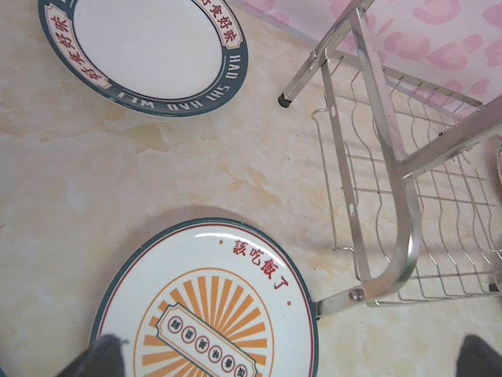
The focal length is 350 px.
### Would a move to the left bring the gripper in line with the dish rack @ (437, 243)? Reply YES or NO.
NO

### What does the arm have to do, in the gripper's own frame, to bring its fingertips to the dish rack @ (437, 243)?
right: 20.7 cm, down: 22.2 cm and forward: 30.7 cm

